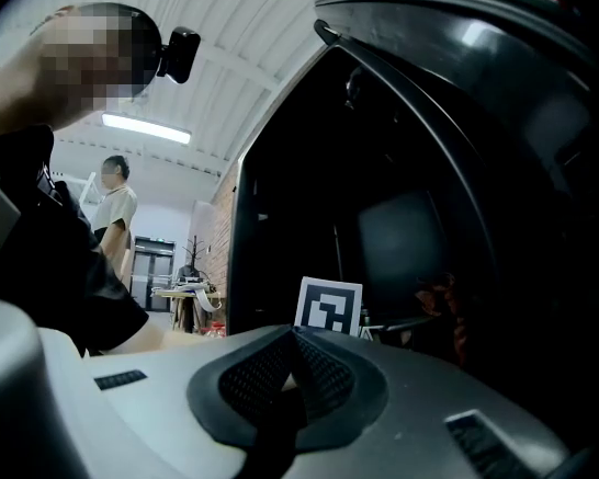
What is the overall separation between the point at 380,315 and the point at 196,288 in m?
1.380

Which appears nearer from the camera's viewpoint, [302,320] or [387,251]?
[302,320]

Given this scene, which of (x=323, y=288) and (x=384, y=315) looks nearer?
(x=323, y=288)

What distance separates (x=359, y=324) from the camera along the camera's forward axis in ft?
0.491

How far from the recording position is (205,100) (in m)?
1.485

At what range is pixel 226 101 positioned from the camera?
156.6 centimetres

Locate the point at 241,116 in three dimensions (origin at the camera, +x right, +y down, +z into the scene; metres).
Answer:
(-0.733, -1.611, 1.809)

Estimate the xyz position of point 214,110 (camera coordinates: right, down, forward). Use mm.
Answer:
(-1054, -1652, 1641)

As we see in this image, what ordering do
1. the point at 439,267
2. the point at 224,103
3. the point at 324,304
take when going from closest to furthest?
the point at 324,304 < the point at 439,267 < the point at 224,103

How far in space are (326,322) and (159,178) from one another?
341.1cm

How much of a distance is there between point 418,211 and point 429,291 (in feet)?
0.594

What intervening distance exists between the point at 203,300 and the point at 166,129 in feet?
6.262

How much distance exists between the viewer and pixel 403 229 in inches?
14.29

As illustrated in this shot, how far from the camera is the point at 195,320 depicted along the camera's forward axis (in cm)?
180.1

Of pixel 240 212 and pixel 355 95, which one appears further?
pixel 240 212

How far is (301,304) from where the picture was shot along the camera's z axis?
0.168 meters

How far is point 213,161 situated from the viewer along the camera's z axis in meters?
2.451

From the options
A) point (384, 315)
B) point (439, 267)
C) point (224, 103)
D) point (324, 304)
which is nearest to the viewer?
point (324, 304)

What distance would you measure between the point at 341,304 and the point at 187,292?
147.2 centimetres

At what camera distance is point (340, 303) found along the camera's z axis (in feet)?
0.510

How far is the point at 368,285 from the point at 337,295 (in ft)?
0.967

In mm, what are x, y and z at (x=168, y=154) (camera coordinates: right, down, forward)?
(-2090, -1402, 2059)

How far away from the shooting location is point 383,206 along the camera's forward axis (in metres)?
0.410
